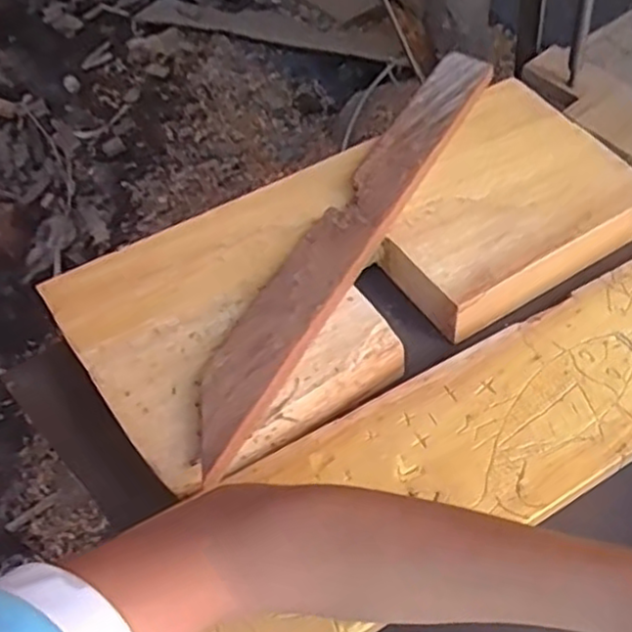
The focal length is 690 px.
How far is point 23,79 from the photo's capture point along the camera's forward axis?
1921 mm

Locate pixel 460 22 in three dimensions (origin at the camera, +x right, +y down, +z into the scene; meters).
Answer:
(0.286, -0.527, 1.389)

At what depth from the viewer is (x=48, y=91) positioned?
6.104 ft

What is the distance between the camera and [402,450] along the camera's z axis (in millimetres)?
385

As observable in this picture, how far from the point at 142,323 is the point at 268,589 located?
21.3 cm

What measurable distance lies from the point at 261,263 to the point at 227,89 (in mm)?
1316

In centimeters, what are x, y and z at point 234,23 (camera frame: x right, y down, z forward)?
(-15.4, -63.1, 179.6)

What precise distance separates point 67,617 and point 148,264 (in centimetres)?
26.2

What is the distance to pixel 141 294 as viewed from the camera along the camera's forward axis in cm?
45.0

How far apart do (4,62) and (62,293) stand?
1.695 m

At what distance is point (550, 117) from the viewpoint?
1.736ft

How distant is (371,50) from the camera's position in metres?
1.665

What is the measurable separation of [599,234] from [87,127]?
140.4 cm

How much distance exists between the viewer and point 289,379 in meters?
0.399

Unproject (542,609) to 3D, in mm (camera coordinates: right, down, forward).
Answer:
(79, 102, 218)

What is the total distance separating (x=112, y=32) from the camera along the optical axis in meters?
1.830

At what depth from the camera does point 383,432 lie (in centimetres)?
39.4
